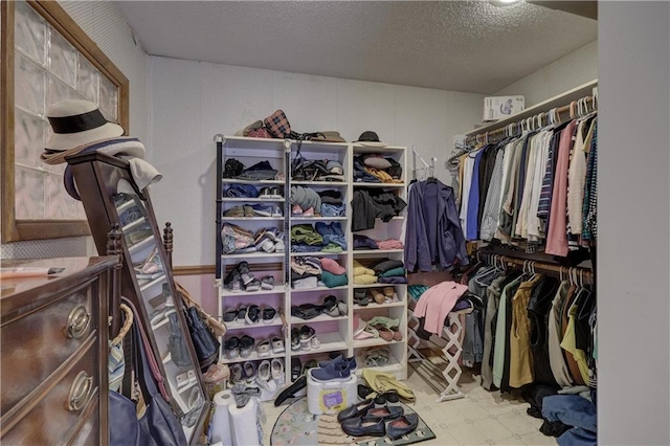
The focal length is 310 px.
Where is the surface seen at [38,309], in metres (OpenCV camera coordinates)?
(-0.45, 0.13, 0.47)

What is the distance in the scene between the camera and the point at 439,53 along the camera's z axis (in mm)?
2195

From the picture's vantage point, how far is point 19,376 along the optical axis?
1.44ft

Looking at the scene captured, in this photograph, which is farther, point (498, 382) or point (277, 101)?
point (277, 101)

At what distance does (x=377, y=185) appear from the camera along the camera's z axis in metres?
2.37

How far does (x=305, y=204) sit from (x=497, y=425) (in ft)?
6.13

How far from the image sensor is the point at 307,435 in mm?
1778

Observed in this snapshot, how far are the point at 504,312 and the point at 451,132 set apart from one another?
5.47ft

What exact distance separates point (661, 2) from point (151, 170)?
1443 millimetres

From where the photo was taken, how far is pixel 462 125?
9.53 feet

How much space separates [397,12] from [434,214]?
4.46 feet

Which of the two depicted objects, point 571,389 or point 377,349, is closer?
point 571,389

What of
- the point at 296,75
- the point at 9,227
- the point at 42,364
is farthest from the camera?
the point at 296,75

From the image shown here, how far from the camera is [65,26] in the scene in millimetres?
1174

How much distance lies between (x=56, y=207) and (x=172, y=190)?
1.12m

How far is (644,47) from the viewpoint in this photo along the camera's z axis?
51 cm

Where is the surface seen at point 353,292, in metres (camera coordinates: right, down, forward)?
(0.14, 0.54, 2.38)

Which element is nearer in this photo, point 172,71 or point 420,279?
point 172,71

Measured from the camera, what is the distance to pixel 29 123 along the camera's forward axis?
103 centimetres

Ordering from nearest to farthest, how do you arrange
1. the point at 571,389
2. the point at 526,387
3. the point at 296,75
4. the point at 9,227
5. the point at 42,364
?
the point at 42,364 < the point at 9,227 < the point at 571,389 < the point at 526,387 < the point at 296,75

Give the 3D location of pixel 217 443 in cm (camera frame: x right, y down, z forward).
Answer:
(-52, 97, 135)

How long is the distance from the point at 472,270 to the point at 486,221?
23.0 inches

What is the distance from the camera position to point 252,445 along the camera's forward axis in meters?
1.44
